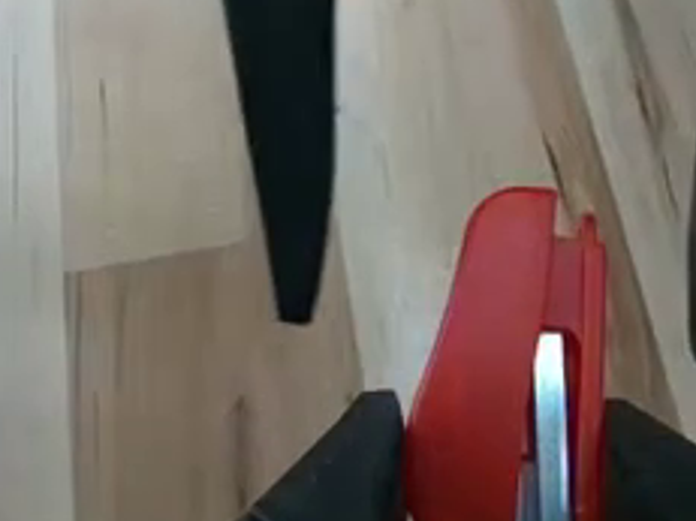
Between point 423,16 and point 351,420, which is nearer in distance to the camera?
point 351,420

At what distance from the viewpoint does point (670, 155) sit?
0.16 m

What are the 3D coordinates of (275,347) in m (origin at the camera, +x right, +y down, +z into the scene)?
(-0.011, 0.013, 0.150)

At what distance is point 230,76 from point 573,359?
96mm

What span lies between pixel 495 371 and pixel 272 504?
0.03 meters

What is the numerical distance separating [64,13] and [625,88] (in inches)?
3.96

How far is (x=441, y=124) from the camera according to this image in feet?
0.54

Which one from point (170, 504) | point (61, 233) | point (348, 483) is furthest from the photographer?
point (61, 233)

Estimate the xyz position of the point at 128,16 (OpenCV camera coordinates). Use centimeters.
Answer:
(-3.9, -4.4, 18.0)

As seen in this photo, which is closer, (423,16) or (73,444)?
(73,444)

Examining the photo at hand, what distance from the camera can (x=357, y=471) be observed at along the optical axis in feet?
0.28

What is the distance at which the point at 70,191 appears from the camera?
16.5 centimetres

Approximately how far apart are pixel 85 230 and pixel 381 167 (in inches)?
1.93

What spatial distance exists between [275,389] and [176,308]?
0.83 inches

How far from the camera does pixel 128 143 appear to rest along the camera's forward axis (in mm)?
169

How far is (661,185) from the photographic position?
6.13 inches

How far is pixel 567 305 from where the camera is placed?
0.10 m

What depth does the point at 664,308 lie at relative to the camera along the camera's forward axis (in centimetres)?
14.6

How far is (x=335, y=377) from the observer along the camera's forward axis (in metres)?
0.15

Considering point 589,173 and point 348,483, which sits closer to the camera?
point 348,483

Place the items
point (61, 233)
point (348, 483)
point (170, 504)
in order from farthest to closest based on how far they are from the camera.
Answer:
point (61, 233)
point (170, 504)
point (348, 483)

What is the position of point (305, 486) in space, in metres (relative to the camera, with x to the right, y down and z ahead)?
(-0.003, 0.019, 0.083)

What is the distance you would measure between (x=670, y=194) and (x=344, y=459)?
8.9 cm
